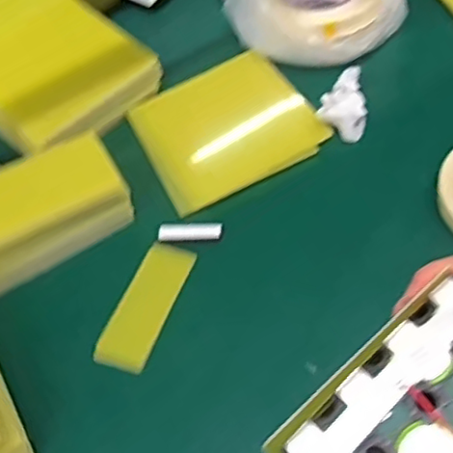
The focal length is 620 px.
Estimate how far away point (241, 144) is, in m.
0.57
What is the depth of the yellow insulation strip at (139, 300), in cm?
49.4
